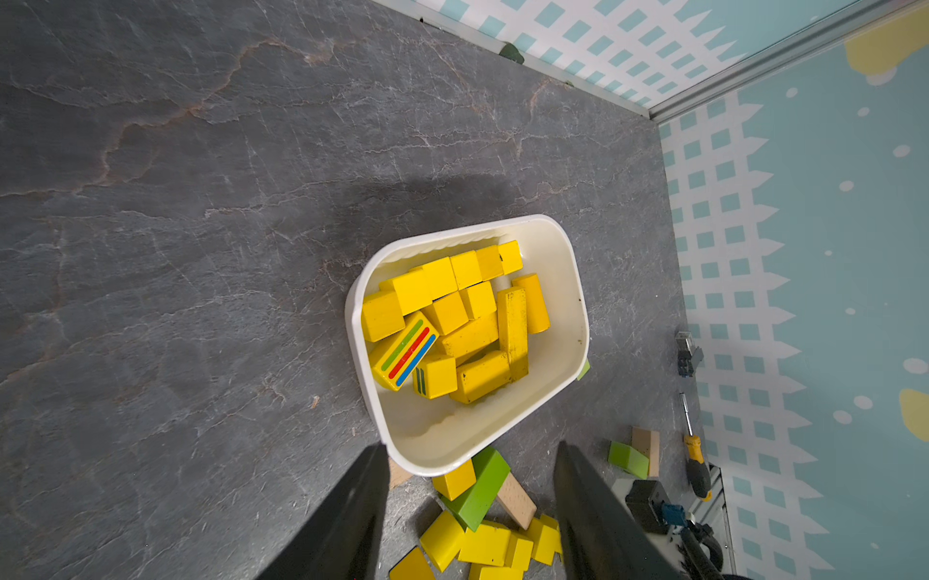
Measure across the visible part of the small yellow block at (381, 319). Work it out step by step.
Physical size ~ 3.3 cm
Edges: (374, 293), (386, 336)
Size in the image = sqrt((386 - 374)**2 + (336 - 293)**2) = 45 px
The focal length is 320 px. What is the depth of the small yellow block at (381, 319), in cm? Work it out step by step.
Depth = focal length * physical size / size in the image = 320 * 3.3 / 45 = 23.5 cm
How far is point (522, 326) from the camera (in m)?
0.340
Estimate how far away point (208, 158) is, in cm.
22.3
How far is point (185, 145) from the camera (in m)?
0.216
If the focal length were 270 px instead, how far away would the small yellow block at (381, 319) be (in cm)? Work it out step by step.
Depth = focal length * physical size / size in the image = 270 * 3.3 / 45 = 19.8 cm
